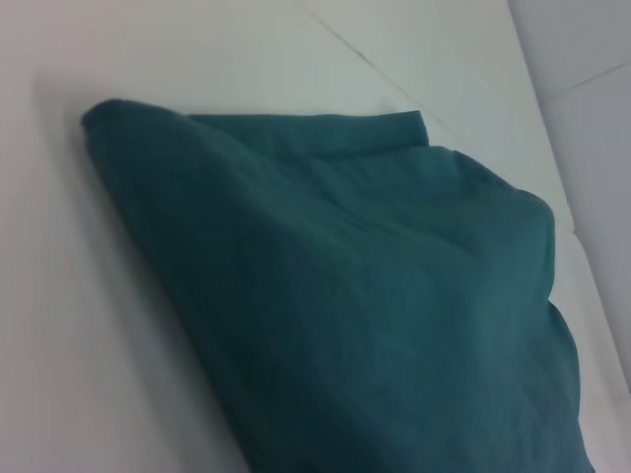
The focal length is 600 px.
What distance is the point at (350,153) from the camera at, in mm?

Its depth is about 293 millimetres.

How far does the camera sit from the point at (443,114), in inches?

About 18.1 inches from the camera.

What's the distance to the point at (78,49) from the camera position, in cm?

I'd say 19.2 centimetres.

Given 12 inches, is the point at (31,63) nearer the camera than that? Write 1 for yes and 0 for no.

1

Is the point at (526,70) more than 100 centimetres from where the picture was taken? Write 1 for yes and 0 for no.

0

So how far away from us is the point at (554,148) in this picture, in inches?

Somewhere near 30.0 inches.

